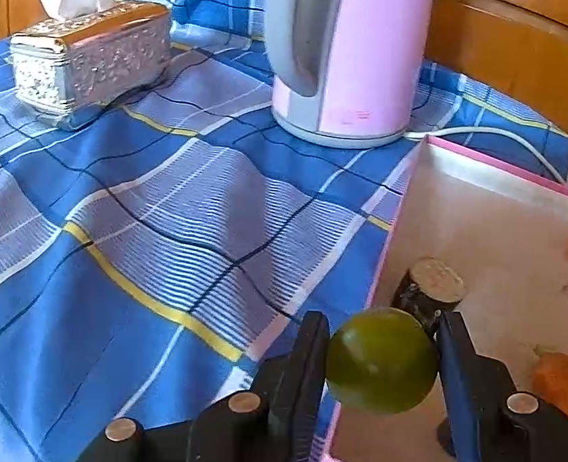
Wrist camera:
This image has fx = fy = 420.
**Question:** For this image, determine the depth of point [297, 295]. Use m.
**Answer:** 0.239 m.

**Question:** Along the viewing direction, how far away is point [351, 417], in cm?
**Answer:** 17.3 cm.

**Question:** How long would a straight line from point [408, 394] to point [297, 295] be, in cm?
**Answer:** 14.2 cm.

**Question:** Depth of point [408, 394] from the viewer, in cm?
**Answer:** 9.9 cm.

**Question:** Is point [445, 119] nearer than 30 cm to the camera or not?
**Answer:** No.

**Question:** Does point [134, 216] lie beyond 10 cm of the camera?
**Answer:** Yes.

